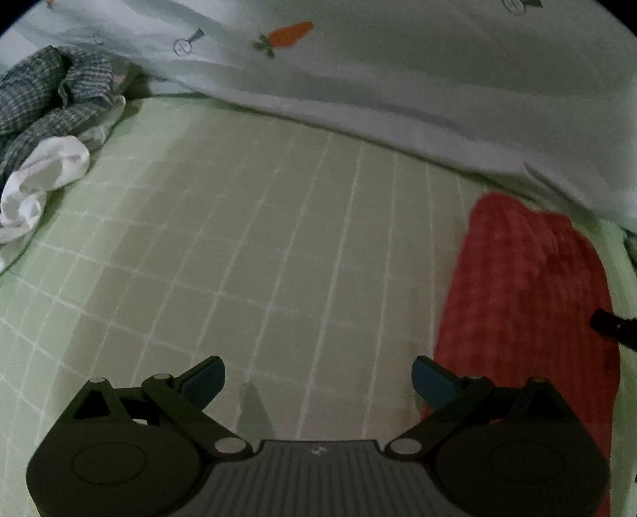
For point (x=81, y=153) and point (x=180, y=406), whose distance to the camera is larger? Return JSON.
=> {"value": "point (x=81, y=153)"}
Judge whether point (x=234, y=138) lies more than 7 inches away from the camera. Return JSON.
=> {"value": true}
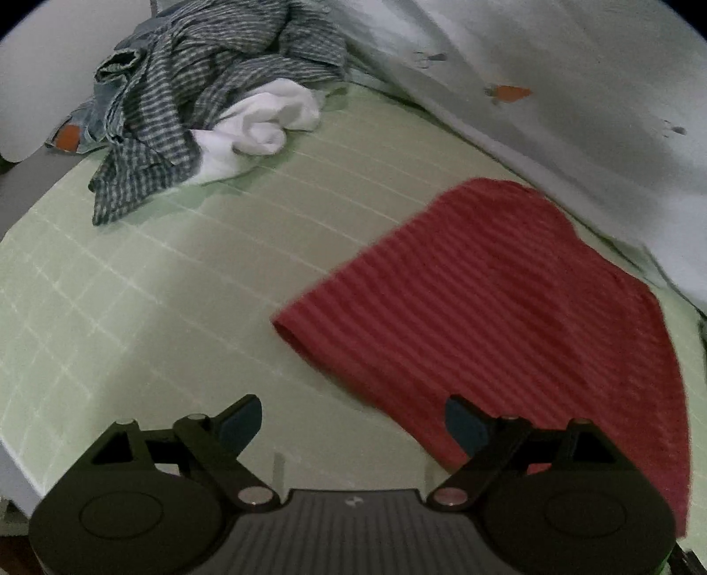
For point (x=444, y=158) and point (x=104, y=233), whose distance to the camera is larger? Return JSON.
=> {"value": "point (x=444, y=158)"}
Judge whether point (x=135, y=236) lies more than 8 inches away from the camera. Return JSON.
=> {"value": true}
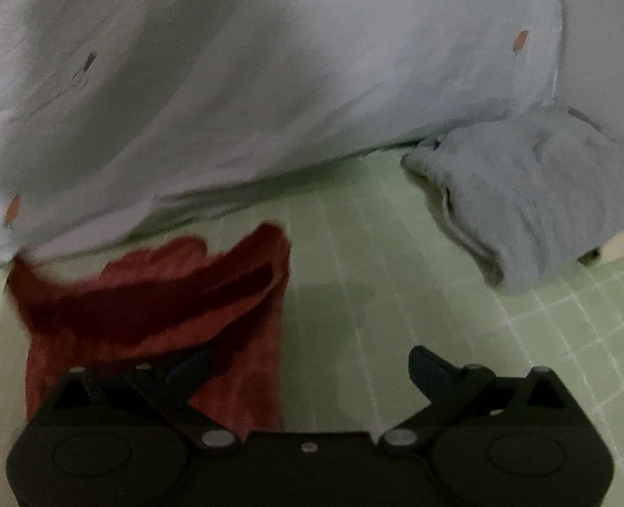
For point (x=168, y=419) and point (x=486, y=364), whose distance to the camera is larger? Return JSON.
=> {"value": "point (x=486, y=364)"}
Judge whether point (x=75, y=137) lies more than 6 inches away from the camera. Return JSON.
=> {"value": true}
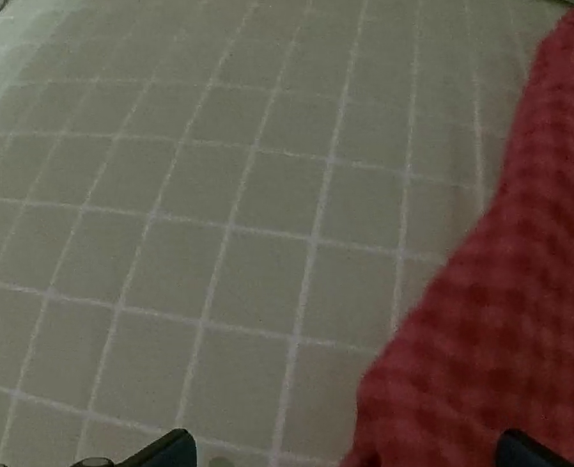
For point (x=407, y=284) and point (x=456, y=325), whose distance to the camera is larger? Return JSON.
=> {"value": "point (x=407, y=284)"}
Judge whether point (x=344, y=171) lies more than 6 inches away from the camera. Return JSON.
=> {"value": true}
